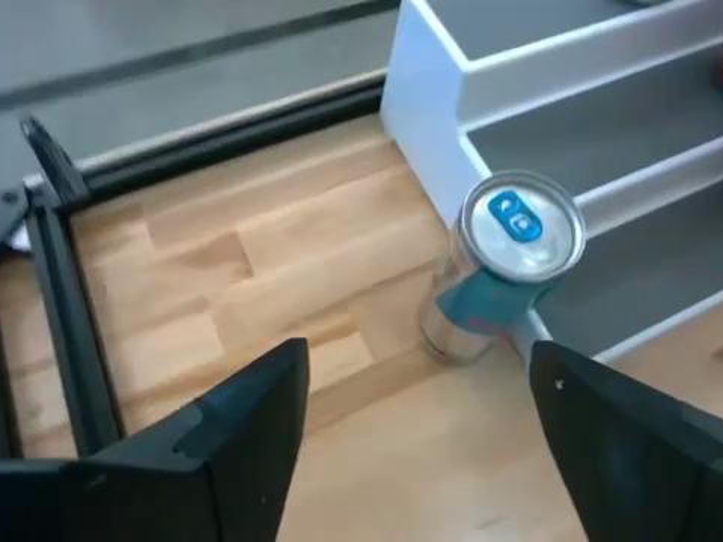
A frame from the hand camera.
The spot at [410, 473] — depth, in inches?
Roughly 11 inches

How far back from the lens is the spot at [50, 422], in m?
Roughly 0.28 meters

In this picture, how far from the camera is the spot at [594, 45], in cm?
Roughly 28 centimeters

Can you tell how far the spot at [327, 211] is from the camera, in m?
Roughly 0.35 meters

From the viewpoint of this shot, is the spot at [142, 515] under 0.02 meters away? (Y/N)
N

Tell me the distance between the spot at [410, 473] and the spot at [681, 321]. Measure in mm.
Roughly 186 millimeters

